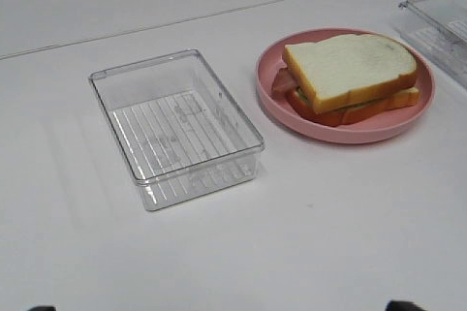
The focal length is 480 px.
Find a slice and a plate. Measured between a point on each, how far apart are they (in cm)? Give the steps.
Slice: pixel (345, 70), depth ≈ 54.3 cm
Plate: pixel (390, 123), depth ≈ 54.8 cm
Gap across the image ≈ 8.0 cm
Depth gap = 54.8 - 54.3 = 0.5 cm
Straight-line distance = √(gap across the image² + depth gap²) = √(8.0² + 0.5²) = 8.0 cm
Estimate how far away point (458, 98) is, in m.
0.591
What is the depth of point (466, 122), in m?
0.561
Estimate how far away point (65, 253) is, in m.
0.441
